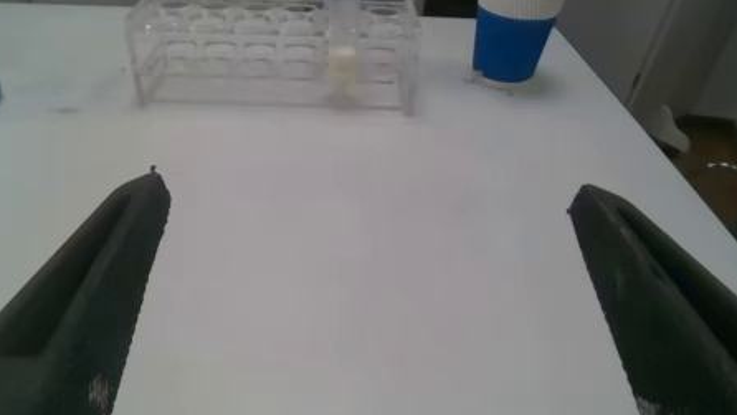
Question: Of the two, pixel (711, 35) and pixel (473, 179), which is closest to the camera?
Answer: pixel (473, 179)

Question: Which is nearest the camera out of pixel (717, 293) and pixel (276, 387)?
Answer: pixel (717, 293)

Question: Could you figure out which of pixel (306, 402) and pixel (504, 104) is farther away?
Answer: pixel (504, 104)

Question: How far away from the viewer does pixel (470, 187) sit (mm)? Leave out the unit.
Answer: 392

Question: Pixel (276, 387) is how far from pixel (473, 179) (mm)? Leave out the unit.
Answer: 218

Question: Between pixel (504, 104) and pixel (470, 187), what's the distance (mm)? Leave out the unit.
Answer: 136

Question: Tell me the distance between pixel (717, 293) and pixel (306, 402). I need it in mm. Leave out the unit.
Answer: 194

